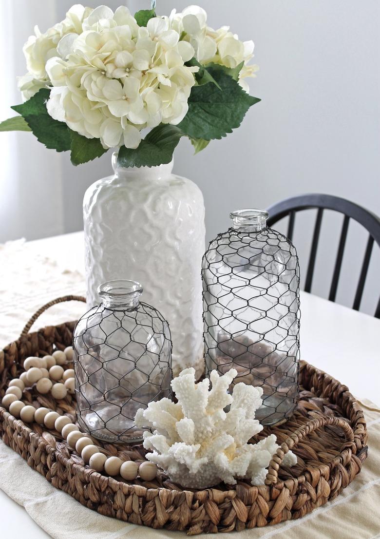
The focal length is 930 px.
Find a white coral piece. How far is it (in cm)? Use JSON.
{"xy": [207, 432], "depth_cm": 98.1}
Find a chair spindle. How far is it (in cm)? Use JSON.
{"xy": [313, 250], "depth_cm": 175.2}
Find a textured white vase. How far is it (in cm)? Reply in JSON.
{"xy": [151, 247], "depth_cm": 111.7}
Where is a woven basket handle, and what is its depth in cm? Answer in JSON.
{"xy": [299, 437], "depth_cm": 99.7}
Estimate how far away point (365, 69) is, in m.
2.228
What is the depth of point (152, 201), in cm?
110.7
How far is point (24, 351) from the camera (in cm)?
129.3
